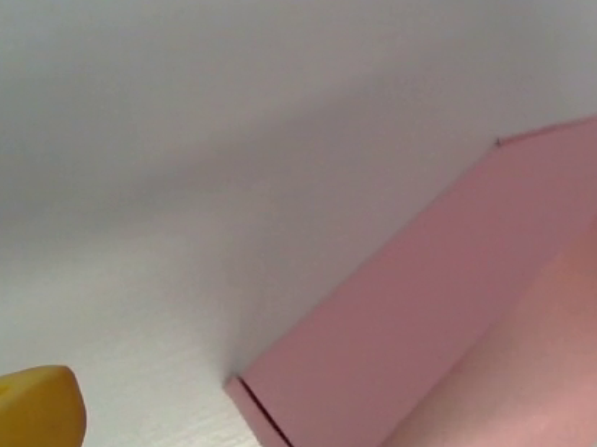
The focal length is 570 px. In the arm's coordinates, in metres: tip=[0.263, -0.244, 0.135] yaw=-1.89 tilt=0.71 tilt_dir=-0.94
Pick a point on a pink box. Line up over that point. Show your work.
Pink box: at (440, 394)
Where the gripper would land: (229, 316)
Error right in the picture ≈ 0.027 m
Error up in the picture ≈ -0.007 m
Picture right, in the arm's axes = (cos(yaw), sin(yaw)) = (cos(-1.89), sin(-1.89)) = (-0.314, -0.949)
Picture up, in the arm's axes = (-sin(yaw), cos(yaw)) = (0.949, -0.314)
Move = error right * picture right + error up * picture up = 0.027 * (-0.314, -0.949) + (-0.007) * (0.949, -0.314) = (-0.015, -0.023) m
Target = tip + move = (0.263, -0.244) + (-0.015, -0.023) = (0.248, -0.267) m
Distance to move = sqrt((-0.015)^2 + (-0.023)^2) = 0.027 m
Already lined up (within 0.02 m)? 0.027 >= 0.02, so no
